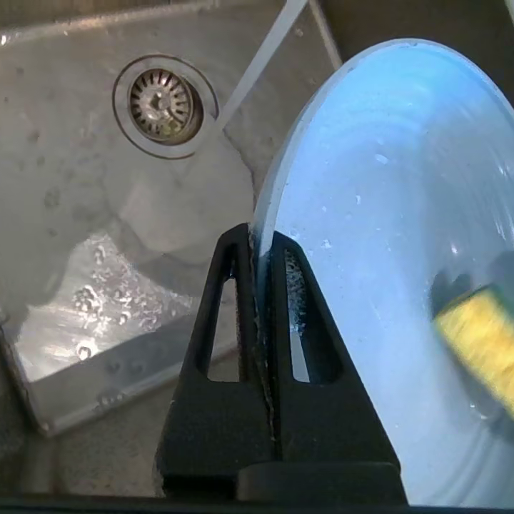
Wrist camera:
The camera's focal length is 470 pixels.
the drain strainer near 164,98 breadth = 10.0 cm.
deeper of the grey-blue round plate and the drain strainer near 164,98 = The drain strainer.
